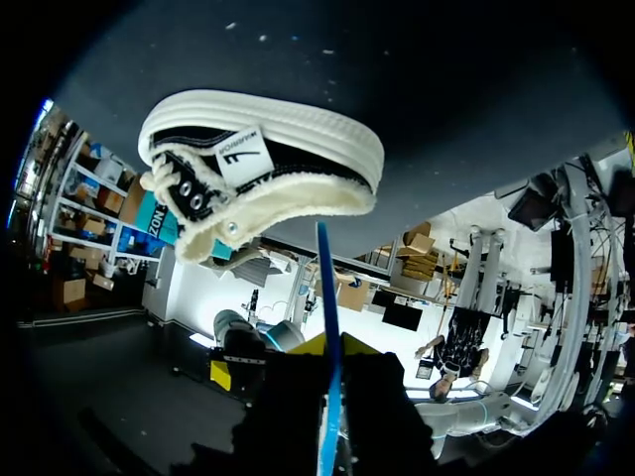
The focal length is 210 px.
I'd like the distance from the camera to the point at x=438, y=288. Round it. I'd say 319 cm.
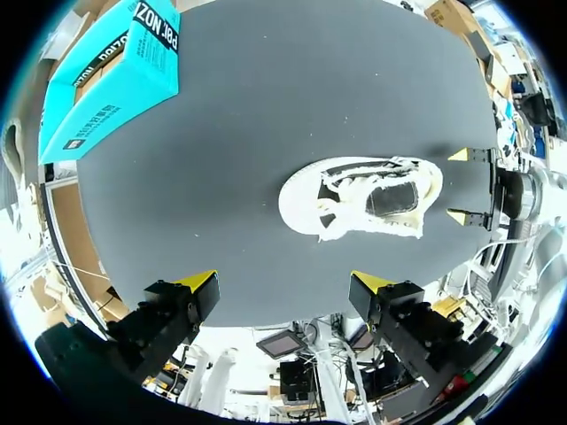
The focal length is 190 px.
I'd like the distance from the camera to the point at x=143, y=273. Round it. I'd say 31 cm.
